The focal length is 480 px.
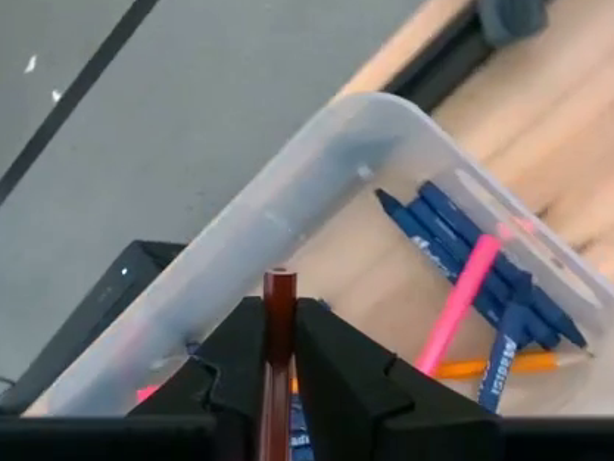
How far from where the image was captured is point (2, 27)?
4.875ft

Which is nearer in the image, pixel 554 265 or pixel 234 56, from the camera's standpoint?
pixel 554 265

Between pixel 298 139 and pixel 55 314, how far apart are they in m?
1.373

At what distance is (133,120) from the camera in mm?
1286

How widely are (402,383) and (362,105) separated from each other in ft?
0.403

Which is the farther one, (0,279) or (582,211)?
(0,279)

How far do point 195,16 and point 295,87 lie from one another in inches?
14.73

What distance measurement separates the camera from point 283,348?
0.313 ft

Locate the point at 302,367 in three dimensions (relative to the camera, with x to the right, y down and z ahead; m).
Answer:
(-0.001, 0.027, 0.095)

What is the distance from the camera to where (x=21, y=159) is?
1408 millimetres

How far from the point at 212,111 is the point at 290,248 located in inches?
40.92

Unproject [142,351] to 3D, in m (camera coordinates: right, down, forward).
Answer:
(-0.079, 0.058, 0.220)

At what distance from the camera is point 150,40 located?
1289mm

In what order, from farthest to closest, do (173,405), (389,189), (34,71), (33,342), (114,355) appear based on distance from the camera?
(34,71), (33,342), (389,189), (114,355), (173,405)

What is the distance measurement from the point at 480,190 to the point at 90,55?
1426mm

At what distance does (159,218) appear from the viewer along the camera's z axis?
4.024ft

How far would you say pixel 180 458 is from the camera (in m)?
0.034

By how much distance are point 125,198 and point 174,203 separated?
163 millimetres

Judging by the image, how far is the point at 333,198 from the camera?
23.4 centimetres

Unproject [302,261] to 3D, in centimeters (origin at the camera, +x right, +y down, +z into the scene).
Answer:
(-0.3, 1.6, 24.4)

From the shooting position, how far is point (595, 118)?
211 mm

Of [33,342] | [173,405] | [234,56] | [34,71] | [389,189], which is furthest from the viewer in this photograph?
[34,71]

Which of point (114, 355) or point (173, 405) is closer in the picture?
point (173, 405)
